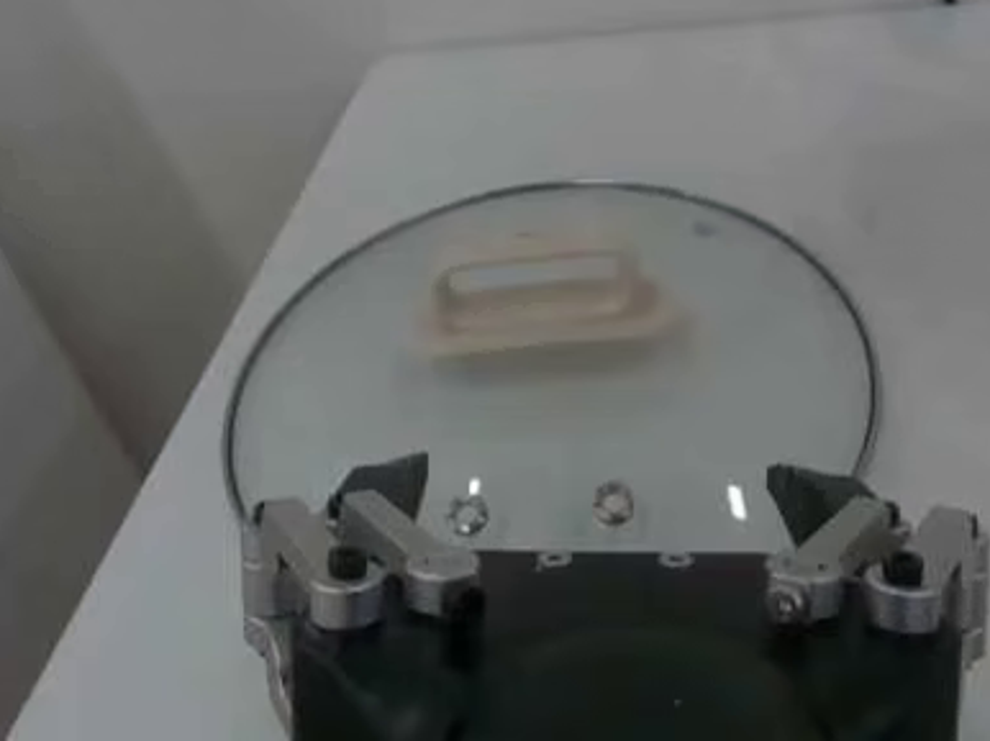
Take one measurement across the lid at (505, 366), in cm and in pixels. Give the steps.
True span ≈ 28.3 cm
Edge pixels: (244, 366), (873, 366)
Apparent span = 873 - 244 = 629 px
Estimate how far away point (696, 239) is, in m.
0.438
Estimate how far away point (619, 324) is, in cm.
34.5
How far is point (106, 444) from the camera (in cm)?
76.0
